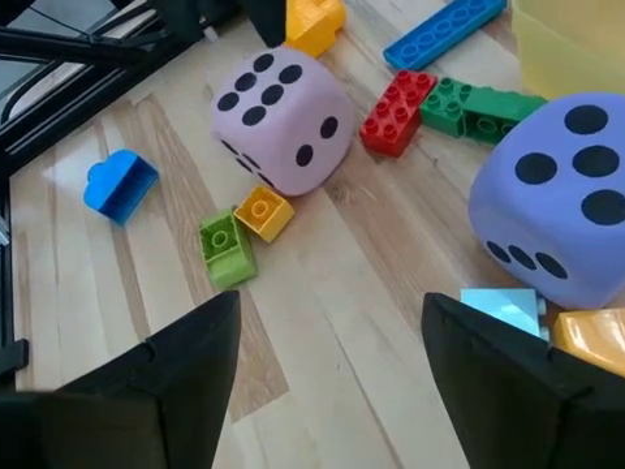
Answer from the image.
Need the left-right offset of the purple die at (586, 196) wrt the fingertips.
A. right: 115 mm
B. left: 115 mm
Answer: A
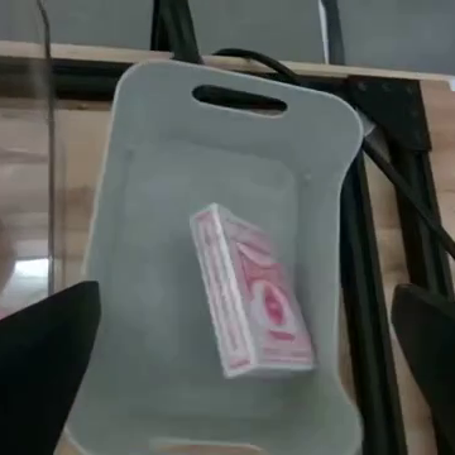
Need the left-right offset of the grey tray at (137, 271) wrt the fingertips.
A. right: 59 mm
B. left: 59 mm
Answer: B
